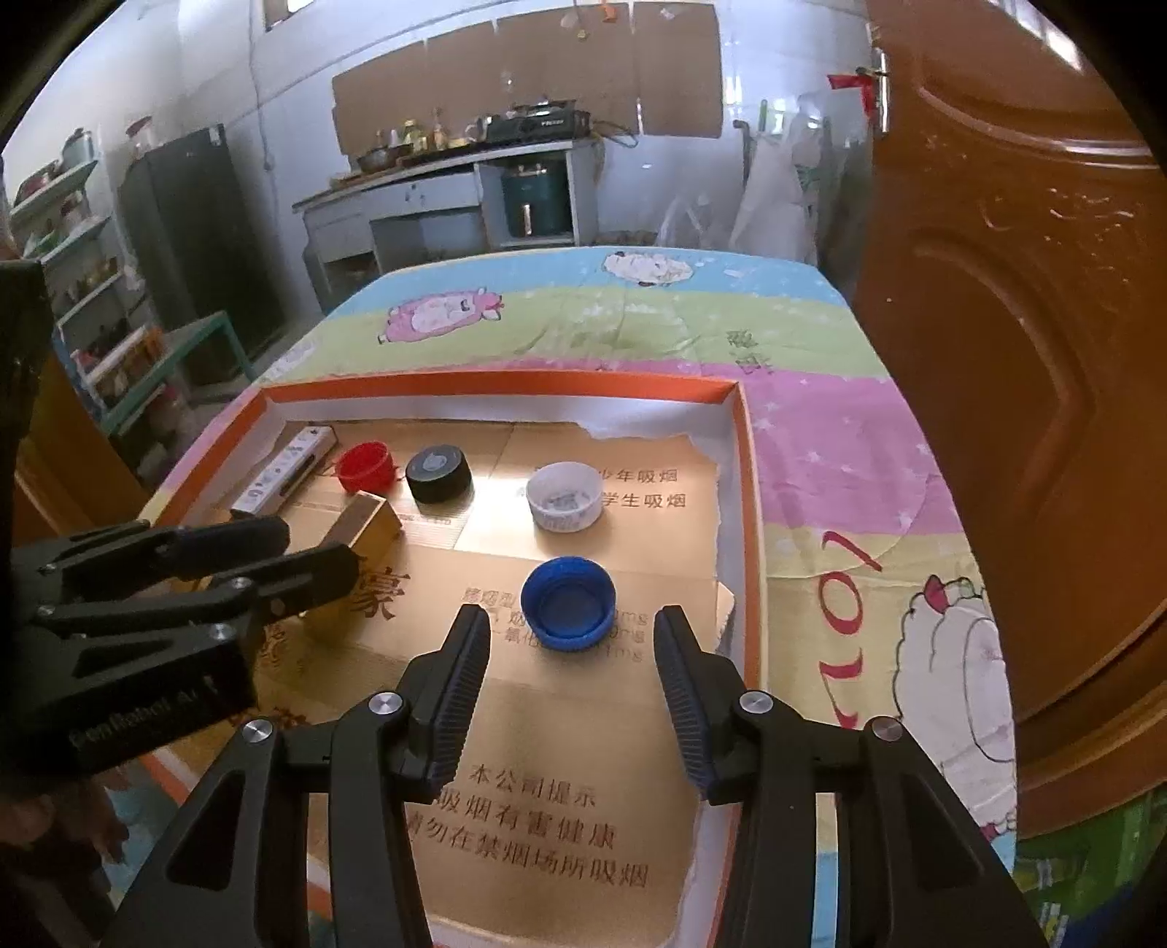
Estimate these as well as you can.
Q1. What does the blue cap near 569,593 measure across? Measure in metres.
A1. 0.030 metres

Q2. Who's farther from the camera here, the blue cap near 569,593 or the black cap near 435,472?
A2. the black cap

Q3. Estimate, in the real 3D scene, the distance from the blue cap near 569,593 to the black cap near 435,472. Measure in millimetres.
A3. 87 millimetres

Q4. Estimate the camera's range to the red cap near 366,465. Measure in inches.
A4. 8.4 inches

